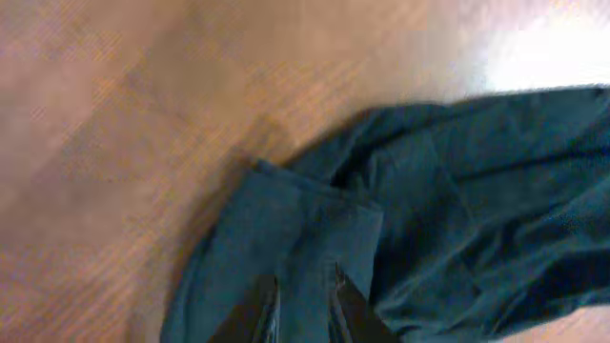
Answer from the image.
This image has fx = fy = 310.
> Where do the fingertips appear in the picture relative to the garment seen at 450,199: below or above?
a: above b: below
b
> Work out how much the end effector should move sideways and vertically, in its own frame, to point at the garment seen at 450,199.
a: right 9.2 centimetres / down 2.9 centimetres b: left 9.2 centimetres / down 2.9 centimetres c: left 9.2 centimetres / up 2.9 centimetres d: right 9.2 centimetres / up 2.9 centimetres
a
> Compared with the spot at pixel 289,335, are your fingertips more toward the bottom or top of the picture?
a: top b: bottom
a
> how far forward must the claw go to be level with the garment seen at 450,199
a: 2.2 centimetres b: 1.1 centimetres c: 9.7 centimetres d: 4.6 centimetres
c
